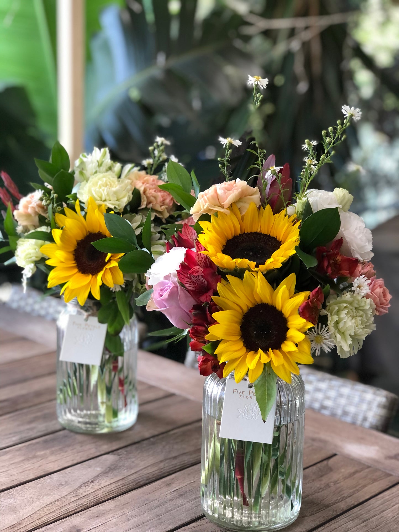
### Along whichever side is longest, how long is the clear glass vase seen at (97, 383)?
6.5 inches

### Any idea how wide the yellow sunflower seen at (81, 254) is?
4.6 inches

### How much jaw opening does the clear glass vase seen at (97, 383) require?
4.0 inches

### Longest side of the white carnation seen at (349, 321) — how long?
2.4 inches

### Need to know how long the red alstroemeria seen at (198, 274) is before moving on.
2.3 inches

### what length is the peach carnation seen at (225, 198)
2.7 inches

